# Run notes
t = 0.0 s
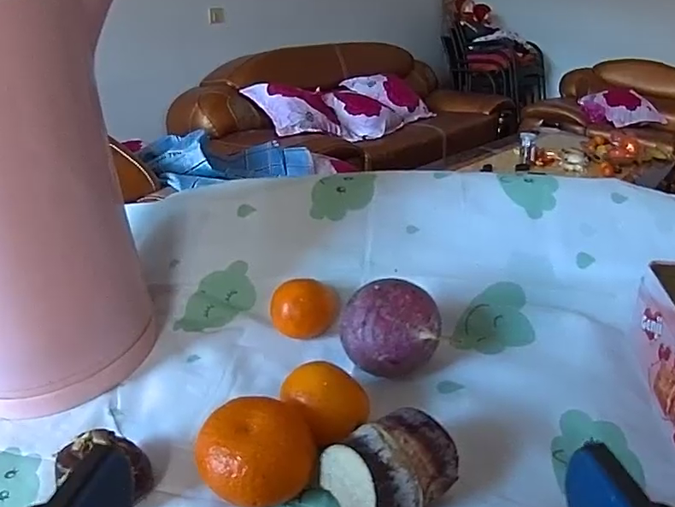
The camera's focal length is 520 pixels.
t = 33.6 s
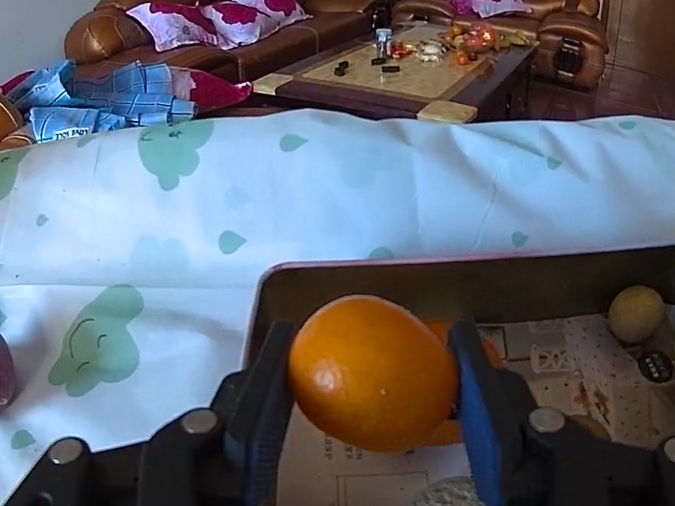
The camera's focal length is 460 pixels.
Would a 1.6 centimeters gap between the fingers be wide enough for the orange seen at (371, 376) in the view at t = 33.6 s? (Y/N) N
